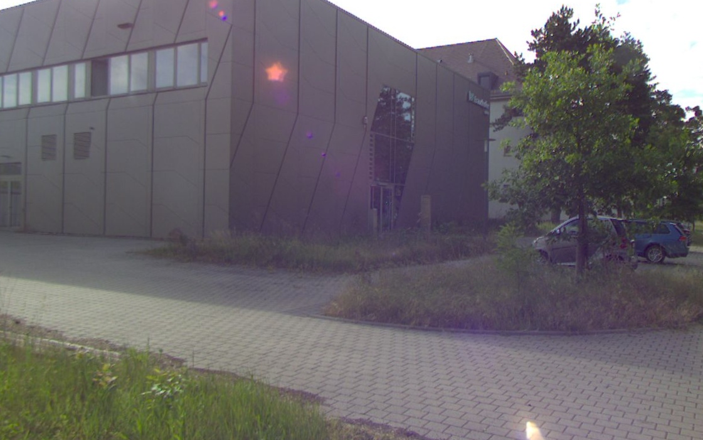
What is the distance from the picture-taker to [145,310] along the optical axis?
29.1 feet

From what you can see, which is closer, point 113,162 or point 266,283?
point 266,283

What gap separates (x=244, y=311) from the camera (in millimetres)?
8954

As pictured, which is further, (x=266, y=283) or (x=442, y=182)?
(x=442, y=182)

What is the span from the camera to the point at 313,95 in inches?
1017

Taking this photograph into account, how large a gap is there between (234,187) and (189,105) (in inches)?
137

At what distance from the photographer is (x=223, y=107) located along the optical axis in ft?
71.5

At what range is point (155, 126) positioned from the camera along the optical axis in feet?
77.1

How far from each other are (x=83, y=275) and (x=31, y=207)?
17313mm

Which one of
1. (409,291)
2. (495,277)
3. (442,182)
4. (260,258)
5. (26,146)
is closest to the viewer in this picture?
(409,291)

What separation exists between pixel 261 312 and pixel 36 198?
22.7 m

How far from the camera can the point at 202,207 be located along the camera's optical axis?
2235 centimetres

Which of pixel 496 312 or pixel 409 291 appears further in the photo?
pixel 409 291

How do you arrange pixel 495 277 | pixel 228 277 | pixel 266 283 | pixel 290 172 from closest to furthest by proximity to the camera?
pixel 495 277 → pixel 266 283 → pixel 228 277 → pixel 290 172

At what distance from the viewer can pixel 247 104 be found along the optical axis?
22387 mm

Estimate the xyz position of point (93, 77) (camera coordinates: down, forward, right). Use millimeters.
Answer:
(-6447, 29399, -12126)

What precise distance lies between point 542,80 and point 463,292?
657 centimetres

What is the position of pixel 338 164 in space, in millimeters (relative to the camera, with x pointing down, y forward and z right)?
(-2381, 27494, -586)

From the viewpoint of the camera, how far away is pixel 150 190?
2362 centimetres

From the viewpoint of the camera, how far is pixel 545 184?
12.9 metres

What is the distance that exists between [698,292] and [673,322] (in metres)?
1.85

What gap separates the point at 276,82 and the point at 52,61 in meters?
10.6

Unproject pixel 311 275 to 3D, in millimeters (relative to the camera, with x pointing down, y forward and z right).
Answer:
(1149, 13552, -861)
